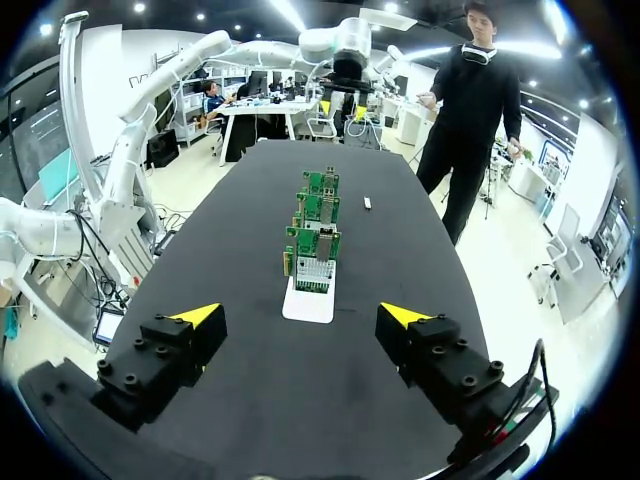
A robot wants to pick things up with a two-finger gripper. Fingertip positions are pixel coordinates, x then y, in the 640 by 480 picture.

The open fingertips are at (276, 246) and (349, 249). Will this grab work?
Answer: Yes

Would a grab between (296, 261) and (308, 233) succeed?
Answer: Yes

